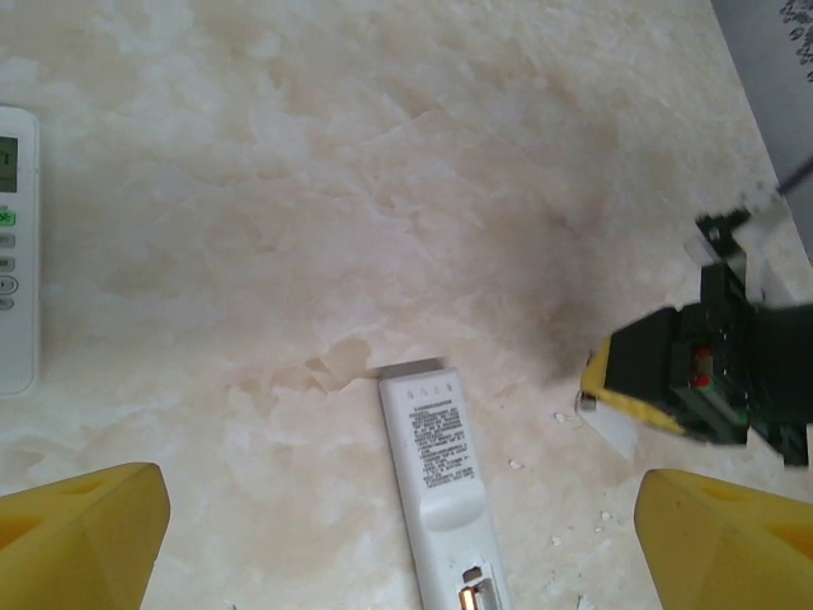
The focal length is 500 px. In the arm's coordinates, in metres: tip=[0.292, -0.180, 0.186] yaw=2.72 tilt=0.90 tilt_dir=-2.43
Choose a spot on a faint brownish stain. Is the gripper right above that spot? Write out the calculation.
Faint brownish stain: pixel (333, 370)
Spot straight below the gripper: (228, 484)
Offset right in the picture ≈ 0.049 m
Offset up in the picture ≈ 0.061 m
Picture right, in the arm's axes = (cos(yaw), sin(yaw)) = (cos(2.72), sin(2.72)) = (-0.912, 0.409)
Picture up, in the arm's axes = (-sin(yaw), cos(yaw)) = (-0.409, -0.912)
Move = offset right × picture right + offset up × picture up = 0.049 × (-0.912, 0.409) + 0.061 × (-0.409, -0.912) = (-0.070, -0.036) m
Goal = tip + move = (0.292, -0.180) + (-0.070, -0.036) = (0.222, -0.216) m
Distance to move = √((-0.070)² + (-0.036)²) = 0.079 m
Lined up (within 0.02 m)? 0.079 ≥ 0.02, so no
